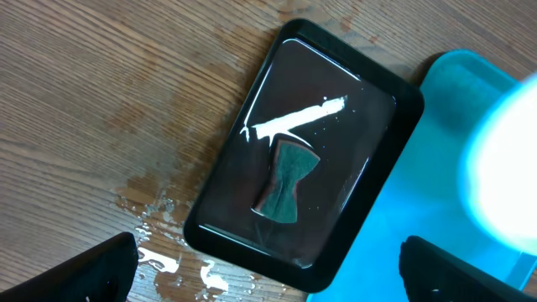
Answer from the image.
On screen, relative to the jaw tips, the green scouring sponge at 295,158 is higher.
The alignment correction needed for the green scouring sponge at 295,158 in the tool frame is 1.2 in to the right and 2.8 in down.
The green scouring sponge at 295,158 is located 8.5 in from the end effector's fingertips.
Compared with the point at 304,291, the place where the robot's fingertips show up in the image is higher.
